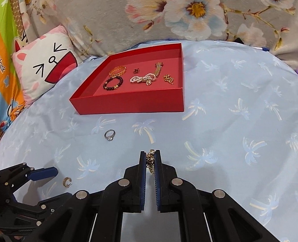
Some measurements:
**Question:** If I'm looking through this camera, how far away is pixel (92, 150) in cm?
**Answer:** 21cm

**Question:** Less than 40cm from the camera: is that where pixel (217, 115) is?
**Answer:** yes

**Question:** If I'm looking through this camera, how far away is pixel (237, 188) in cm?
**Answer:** 12cm

